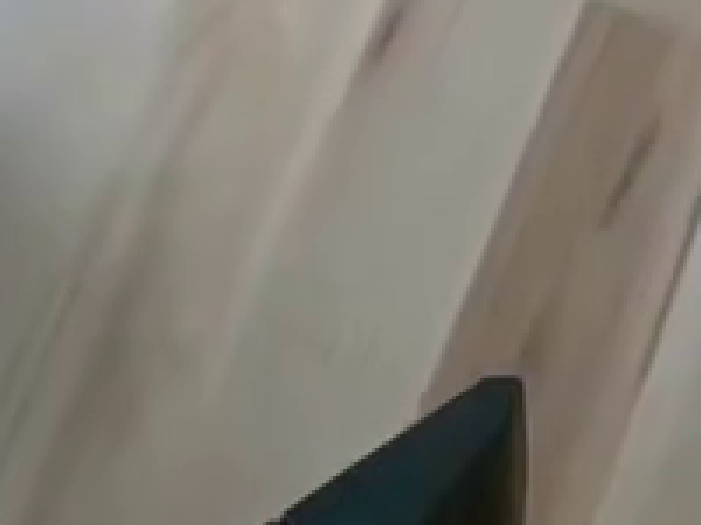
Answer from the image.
### Estimate the distance that separates pixel 341,439 and pixel 464,253. In centimetres, please. Roughly is fine. Return JSON.
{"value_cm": 5}

### Depth reading at pixel 341,439 (centimetres)? Roughly is fine. Return JSON.
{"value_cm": 26}

### Can you tell how far pixel 404,78 is from the camera (centimetres)? Roughly is fine. Return JSON.
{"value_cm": 27}

### How far would I have to move to get from pixel 404,78 to pixel 576,495 in a straight line (centimetres)? Roughly is fine. Return JSON.
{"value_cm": 10}

### Pixel 576,495 is less than 37 centimetres from camera, true? Return JSON.
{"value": true}

